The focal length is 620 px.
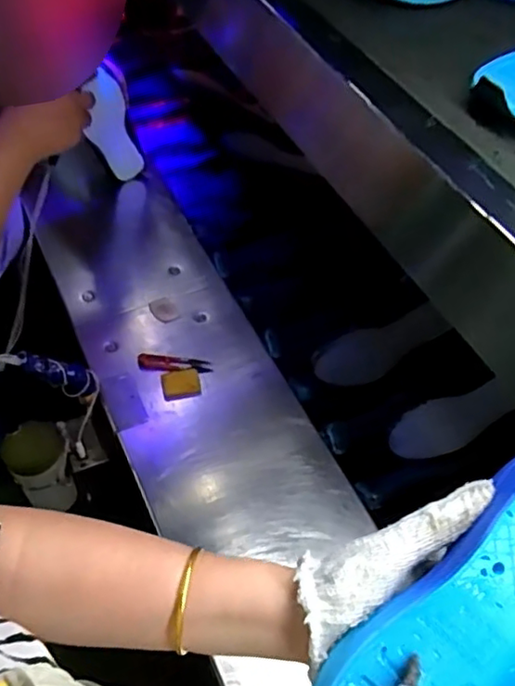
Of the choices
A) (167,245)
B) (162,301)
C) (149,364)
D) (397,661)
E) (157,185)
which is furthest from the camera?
(157,185)

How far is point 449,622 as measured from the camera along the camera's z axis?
0.313 meters

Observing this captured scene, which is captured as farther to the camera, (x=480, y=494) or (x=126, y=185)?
(x=126, y=185)

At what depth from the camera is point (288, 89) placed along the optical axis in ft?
2.800

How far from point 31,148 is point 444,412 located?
64.5cm

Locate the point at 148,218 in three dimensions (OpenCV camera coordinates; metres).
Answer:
(-0.190, -0.214, 1.089)

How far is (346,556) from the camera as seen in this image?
323 mm

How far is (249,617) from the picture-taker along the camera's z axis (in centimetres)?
33.1

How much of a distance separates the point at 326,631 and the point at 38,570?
159mm

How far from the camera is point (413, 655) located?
1.019ft

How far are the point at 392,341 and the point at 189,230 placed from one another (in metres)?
0.392

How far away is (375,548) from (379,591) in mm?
23

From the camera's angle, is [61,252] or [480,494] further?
[61,252]

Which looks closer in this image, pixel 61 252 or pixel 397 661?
pixel 397 661

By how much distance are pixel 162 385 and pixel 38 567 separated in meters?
0.517

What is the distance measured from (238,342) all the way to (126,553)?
583 mm

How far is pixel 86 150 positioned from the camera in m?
1.175

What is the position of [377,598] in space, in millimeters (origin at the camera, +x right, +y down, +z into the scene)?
(63, 136, 316)

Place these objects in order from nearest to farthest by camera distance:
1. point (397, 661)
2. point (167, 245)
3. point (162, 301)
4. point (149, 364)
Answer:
point (397, 661) < point (149, 364) < point (162, 301) < point (167, 245)

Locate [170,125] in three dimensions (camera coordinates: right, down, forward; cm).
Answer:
(-18.8, -46.4, 137.1)

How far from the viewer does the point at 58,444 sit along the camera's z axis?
0.827 metres

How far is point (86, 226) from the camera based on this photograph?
3.522 ft

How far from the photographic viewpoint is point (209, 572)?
0.341 meters
